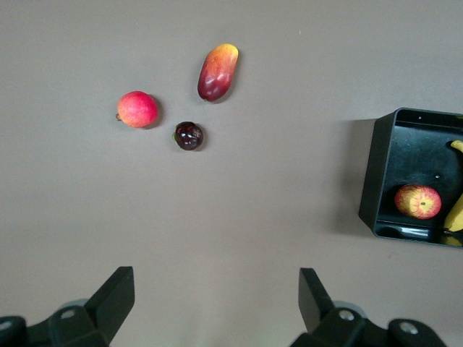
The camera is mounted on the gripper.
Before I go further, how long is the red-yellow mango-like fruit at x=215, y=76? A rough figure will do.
approximately 12 cm
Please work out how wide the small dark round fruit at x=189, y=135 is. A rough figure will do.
approximately 6 cm
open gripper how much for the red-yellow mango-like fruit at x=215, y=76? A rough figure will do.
approximately 6 cm
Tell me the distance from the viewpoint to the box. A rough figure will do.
approximately 59 cm
